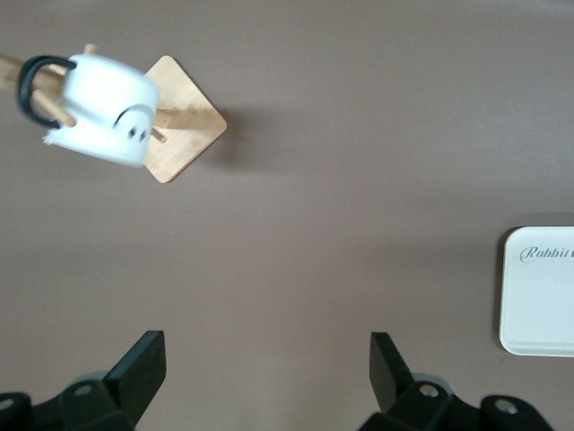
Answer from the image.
How far is the black loop handle at (30, 67) from my fingertips?
A. 6 inches
B. 12 inches
C. 24 inches
D. 3 inches
B. 12 inches
